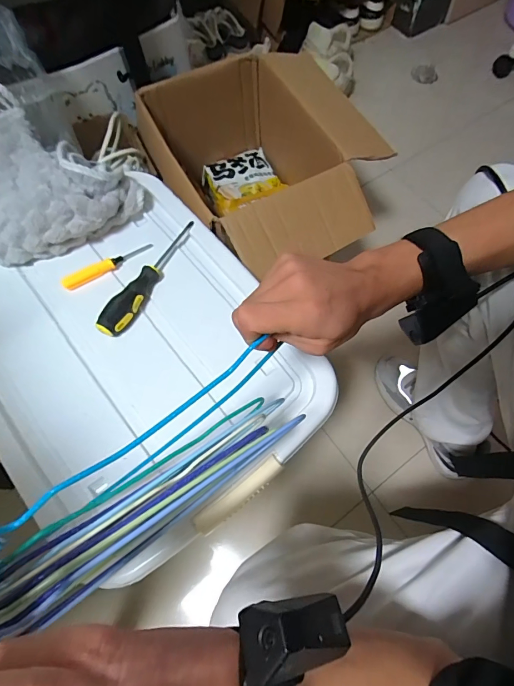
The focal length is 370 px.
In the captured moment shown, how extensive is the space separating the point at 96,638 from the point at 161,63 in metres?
0.888

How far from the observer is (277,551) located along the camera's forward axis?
38.9 centimetres

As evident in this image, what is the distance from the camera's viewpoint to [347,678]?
21.3 centimetres

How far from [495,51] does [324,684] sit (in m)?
1.680

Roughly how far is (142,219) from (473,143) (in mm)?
1057

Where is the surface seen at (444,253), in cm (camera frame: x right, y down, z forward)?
(15.8, -7.3, 29.0)

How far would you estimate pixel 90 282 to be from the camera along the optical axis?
1.812ft

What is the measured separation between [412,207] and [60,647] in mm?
1092

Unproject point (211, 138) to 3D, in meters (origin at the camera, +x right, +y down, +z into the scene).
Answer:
(-0.082, -0.429, 0.823)

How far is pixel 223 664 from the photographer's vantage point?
183 millimetres

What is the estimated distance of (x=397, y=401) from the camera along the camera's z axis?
697 millimetres

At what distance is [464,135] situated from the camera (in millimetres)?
1089

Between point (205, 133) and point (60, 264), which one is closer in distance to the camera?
point (60, 264)

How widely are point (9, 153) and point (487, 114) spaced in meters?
1.283

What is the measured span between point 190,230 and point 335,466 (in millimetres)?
499

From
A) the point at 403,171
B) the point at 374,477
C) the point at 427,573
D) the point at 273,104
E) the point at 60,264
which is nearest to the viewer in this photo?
the point at 427,573

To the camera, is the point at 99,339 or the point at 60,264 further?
the point at 60,264

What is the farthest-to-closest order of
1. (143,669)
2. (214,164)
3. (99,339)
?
(214,164) → (99,339) → (143,669)

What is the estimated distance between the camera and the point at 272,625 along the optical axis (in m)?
0.170

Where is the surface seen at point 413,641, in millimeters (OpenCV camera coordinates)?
(127, 237, 263)

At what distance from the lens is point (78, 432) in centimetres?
44.9

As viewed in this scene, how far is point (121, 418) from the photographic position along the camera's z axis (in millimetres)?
458

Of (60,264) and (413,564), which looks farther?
(60,264)
